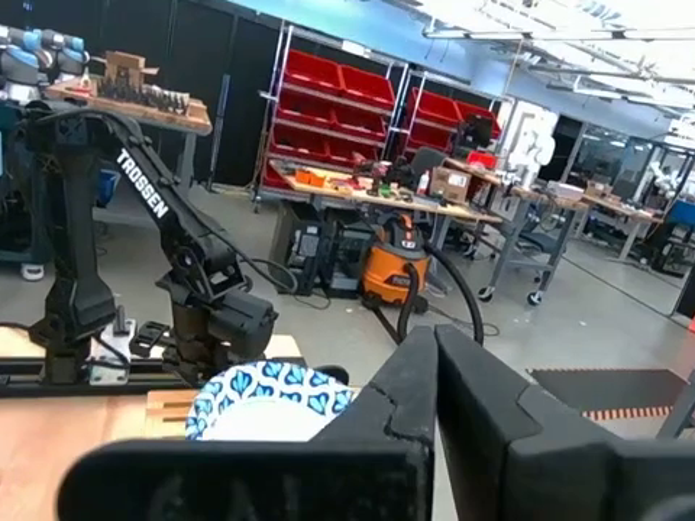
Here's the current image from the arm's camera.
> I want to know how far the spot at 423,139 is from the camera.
510.3 cm, roughly.
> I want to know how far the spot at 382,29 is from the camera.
509.1 cm, roughly.
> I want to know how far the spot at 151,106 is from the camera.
283.6 cm, roughly.
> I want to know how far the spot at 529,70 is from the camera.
546.9 cm, roughly.
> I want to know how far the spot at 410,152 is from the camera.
498.0 cm, roughly.
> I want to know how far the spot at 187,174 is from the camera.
285.7 cm, roughly.
